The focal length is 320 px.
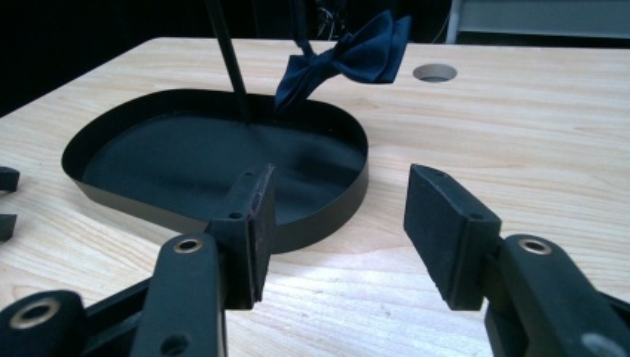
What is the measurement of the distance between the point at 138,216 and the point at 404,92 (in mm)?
286

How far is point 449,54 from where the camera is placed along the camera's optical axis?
409 millimetres

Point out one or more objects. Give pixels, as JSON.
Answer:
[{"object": "bow tie", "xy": [345, 58]}]

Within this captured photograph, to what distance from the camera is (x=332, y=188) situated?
10.06 inches

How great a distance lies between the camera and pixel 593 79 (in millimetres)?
325

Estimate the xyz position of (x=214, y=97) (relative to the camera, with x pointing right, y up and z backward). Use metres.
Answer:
(-0.109, 0.088, -0.352)

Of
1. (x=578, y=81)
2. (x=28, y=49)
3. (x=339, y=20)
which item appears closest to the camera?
(x=578, y=81)

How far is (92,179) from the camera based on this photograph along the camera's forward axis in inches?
12.24

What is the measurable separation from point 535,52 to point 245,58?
1.256ft

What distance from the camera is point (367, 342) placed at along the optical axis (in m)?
0.17

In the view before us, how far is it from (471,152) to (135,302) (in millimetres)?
267

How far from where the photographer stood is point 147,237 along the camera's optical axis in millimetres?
248

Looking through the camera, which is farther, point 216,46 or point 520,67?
point 216,46

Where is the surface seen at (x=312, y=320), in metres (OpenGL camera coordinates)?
(-0.001, -0.081, -0.184)

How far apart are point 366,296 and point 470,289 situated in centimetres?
12.0

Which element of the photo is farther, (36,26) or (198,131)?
(36,26)

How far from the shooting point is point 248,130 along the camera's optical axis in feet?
1.09

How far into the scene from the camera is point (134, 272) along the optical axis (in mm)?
225
